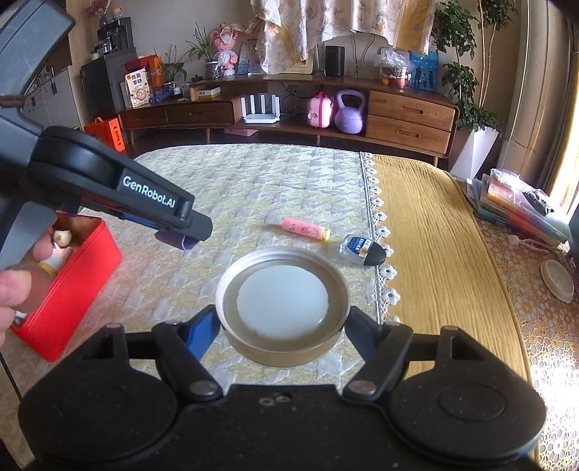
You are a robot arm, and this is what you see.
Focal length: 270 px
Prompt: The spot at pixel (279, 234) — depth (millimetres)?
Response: 337 mm

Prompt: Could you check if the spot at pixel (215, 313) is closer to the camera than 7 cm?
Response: No

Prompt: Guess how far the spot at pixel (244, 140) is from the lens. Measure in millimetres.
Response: 1826 mm

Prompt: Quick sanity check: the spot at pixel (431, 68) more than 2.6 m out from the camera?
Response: No

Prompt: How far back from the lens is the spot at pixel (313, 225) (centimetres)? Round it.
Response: 32 cm

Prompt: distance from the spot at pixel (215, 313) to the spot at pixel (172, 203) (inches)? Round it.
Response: 2 in

